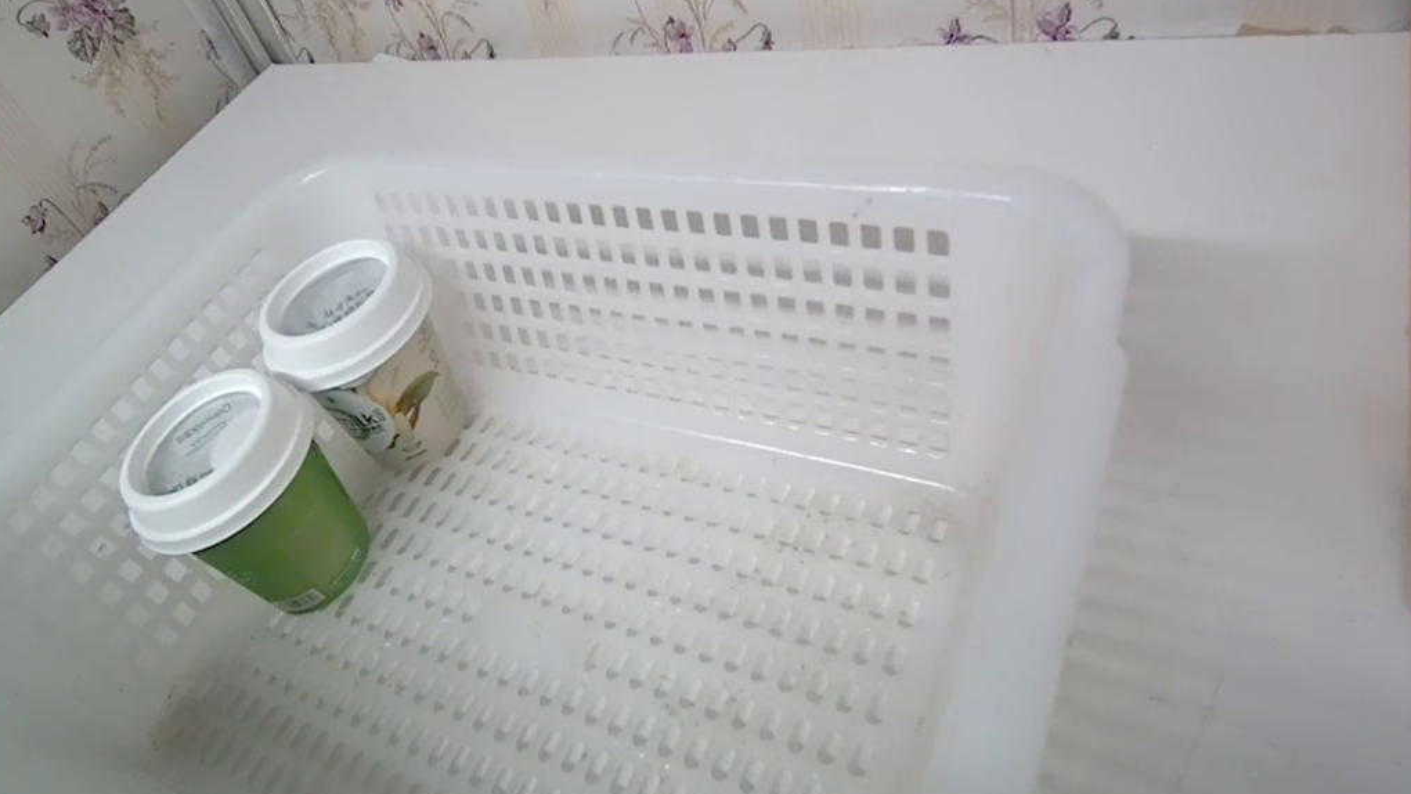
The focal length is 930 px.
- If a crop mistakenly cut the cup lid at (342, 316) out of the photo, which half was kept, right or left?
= right
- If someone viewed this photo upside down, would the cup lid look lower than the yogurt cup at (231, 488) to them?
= yes
